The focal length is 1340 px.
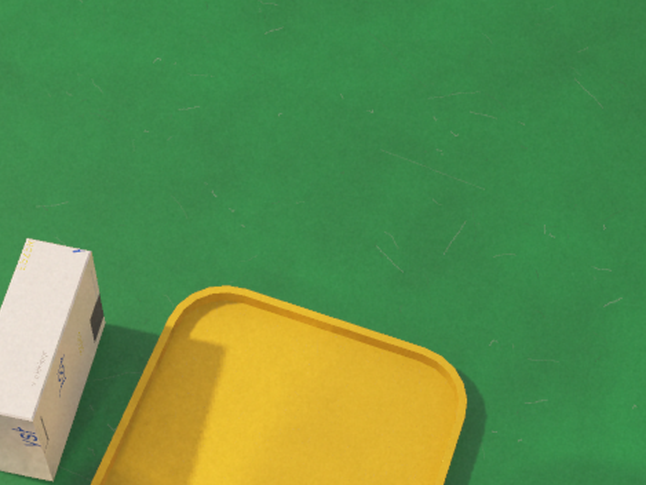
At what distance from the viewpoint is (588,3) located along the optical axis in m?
0.76

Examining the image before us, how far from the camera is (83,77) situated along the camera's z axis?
712 millimetres

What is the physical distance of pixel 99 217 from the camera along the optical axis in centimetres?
66.8

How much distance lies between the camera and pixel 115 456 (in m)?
0.59

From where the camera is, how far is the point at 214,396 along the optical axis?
61.7 centimetres

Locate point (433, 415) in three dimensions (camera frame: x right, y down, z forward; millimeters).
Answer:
(51, 80, 617)

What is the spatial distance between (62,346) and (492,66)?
0.30m

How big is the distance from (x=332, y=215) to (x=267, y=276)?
48 mm

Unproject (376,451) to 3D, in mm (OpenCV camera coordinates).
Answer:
(24, 95, 607)

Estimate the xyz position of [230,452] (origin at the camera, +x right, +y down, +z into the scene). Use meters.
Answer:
(-0.042, 0.095, 0.603)

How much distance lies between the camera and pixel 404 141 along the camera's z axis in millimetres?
702

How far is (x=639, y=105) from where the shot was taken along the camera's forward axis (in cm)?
72.3

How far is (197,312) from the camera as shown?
0.64 meters

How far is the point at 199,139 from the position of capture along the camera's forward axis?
2.282ft
